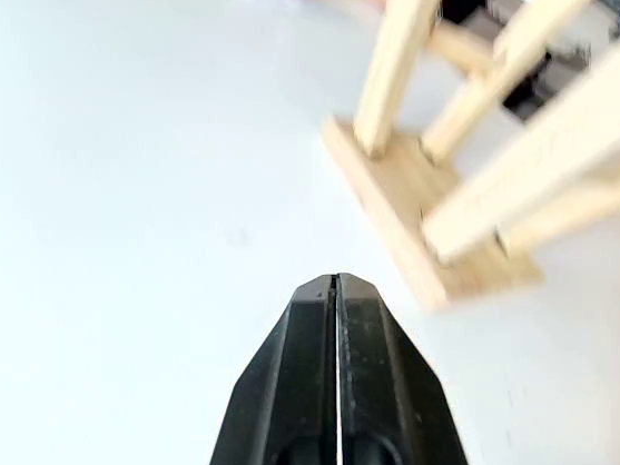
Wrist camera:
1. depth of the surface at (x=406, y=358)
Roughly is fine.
Around 6 centimeters.
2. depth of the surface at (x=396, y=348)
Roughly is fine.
Around 6 centimeters.
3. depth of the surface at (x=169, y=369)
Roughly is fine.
Around 17 centimeters.
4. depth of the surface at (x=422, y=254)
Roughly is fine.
Around 27 centimeters.
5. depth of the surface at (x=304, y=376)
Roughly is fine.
Around 6 centimeters.
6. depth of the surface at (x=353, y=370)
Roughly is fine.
Around 6 centimeters.
